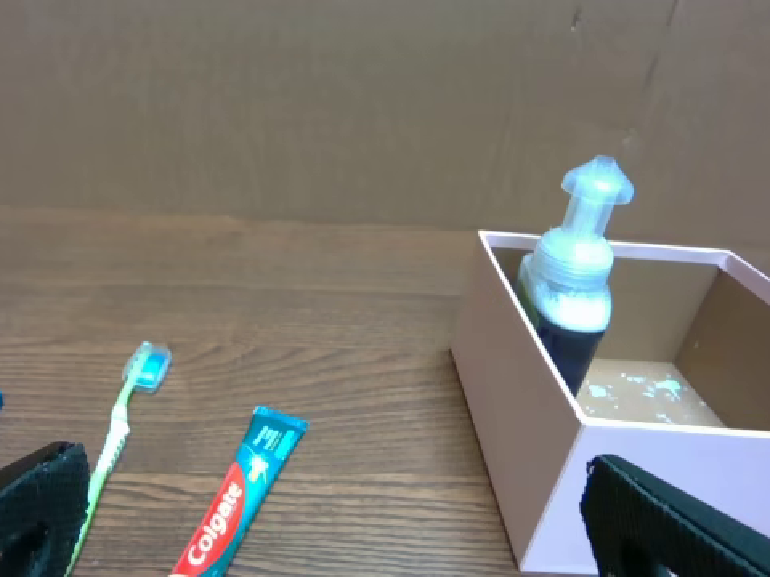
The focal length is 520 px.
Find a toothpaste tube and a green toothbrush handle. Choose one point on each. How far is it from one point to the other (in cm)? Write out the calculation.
Toothpaste tube: at (276, 430), depth ≈ 31.5 cm
Green toothbrush handle: at (119, 427), depth ≈ 31.0 cm
Offset in the image plane ≈ 9.4 cm
Depth offset = 31.5 − 31.0 = 0.5 cm
Distance = √(offset in the image plane² + depth offset²) = √(9.4² + 0.5²) = 9.4 cm
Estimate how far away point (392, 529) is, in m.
0.273
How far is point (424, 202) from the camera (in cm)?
61.3
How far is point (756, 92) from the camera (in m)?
0.561
